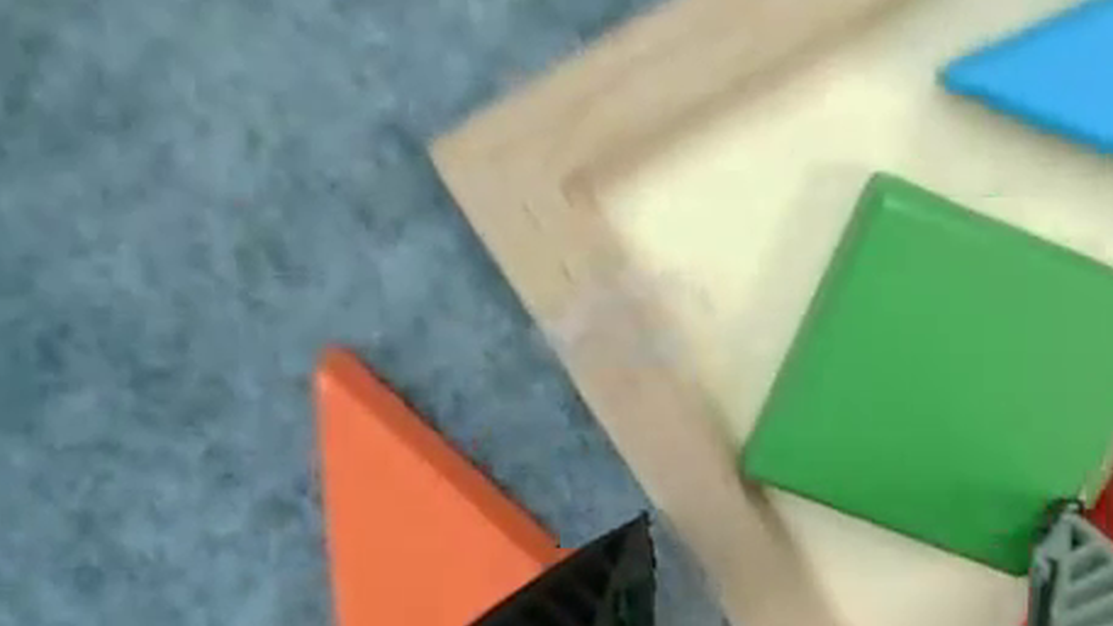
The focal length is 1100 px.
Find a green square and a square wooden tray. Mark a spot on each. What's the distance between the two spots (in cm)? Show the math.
Green square: pixel (972, 366), depth ≈ 11.3 cm
Square wooden tray: pixel (658, 196), depth ≈ 11.6 cm
Difference across the image ≈ 3.7 cm
Depth difference = 11.6 - 11.3 = 0.3 cm
Distance = sqrt(difference across the image^2 + depth difference^2) = sqrt(3.7^2 + 0.3^2) = 3.7 cm
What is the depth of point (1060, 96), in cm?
10.4
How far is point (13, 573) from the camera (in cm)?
14.0
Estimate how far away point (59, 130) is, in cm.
11.7
